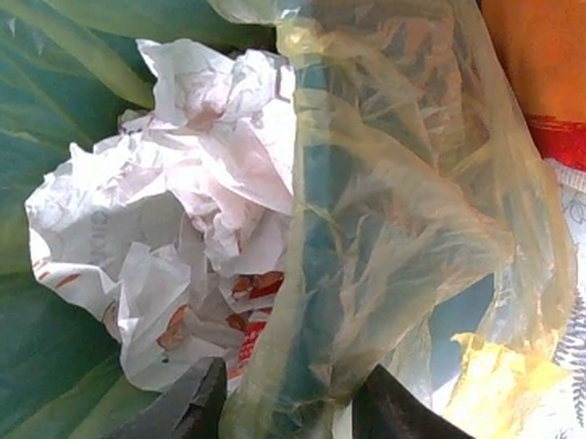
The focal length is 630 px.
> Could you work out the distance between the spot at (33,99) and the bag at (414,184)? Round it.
21cm
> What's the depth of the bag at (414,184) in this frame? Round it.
13cm
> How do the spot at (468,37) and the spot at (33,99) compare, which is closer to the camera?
the spot at (468,37)
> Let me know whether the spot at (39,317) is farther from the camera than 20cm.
yes
